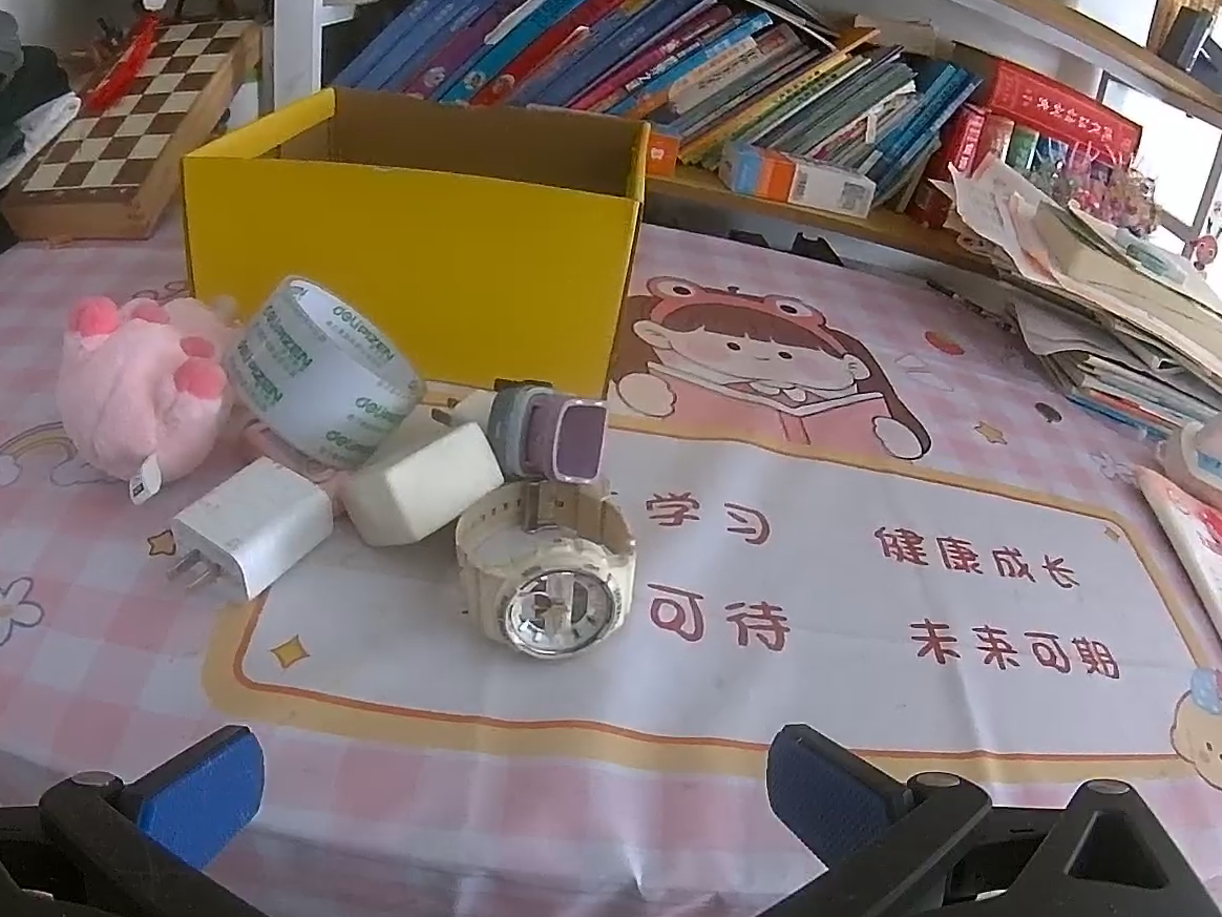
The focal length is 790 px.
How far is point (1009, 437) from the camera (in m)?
0.459
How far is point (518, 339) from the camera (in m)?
0.389
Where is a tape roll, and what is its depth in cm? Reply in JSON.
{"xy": [313, 366], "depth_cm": 29.5}
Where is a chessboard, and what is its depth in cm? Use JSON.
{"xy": [108, 175], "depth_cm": 51.5}
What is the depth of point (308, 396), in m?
0.300
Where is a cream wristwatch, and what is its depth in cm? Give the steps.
Location: (546, 555)
Edge pixels: (460, 570), (633, 570)
Span in pixels = 633 - 460 = 173 px
Real span: about 6.1 cm
Distance = focal length * real span / span in pixels = 790 * 6.1 / 173 = 27.9 cm
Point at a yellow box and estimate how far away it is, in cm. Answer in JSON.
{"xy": [482, 232], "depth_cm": 35.2}
